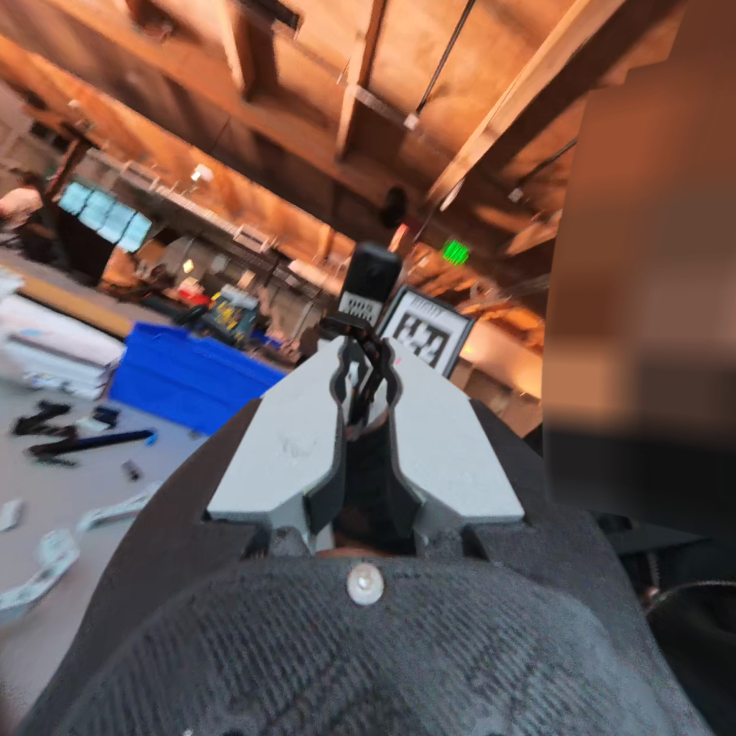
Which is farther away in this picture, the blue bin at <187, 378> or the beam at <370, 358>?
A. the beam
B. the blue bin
B
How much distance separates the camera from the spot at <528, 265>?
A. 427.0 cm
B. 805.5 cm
A
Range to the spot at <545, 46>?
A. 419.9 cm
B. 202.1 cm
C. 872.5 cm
B
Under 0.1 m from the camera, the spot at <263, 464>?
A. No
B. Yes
B
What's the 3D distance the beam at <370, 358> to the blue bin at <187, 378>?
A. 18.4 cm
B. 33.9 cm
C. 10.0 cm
B
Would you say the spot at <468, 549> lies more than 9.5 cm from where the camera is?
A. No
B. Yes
A
